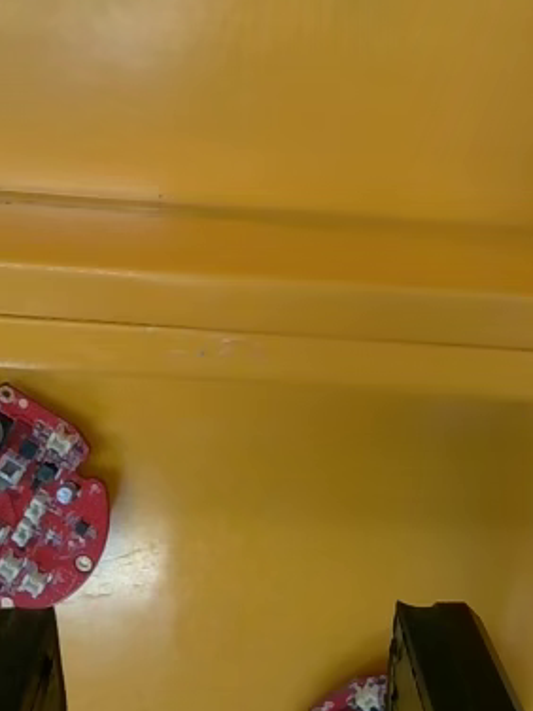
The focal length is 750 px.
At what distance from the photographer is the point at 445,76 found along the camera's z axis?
23.4cm

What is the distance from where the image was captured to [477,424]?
0.928 feet

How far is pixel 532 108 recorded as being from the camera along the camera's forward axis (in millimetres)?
240

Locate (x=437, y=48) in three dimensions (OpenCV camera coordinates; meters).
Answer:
(0.055, -0.098, 0.231)

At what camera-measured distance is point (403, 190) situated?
24.8cm

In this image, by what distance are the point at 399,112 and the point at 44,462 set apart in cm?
17.3

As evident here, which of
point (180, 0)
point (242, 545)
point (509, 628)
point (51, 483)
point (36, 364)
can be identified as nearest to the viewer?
point (36, 364)

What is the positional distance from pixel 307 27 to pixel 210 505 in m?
0.18

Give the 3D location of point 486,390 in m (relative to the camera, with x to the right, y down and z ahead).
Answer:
(0.059, 0.009, 0.206)

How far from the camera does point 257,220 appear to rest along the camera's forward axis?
24.6 cm

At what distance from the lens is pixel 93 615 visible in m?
0.31

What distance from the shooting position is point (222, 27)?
225 millimetres

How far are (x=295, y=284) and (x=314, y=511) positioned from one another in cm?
12.9

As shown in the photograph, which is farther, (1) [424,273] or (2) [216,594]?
(2) [216,594]

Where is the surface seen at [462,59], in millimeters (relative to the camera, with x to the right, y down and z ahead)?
(63, -95, 233)

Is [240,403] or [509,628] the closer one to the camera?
[240,403]

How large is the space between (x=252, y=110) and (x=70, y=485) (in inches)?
5.74

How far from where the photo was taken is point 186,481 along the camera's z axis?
0.29m

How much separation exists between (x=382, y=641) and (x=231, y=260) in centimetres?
19.2

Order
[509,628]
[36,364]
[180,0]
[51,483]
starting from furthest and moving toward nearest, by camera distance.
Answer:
[509,628], [51,483], [180,0], [36,364]

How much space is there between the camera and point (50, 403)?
271 mm

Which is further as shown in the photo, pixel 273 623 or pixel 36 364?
pixel 273 623

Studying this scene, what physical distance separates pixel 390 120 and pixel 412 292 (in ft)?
0.25
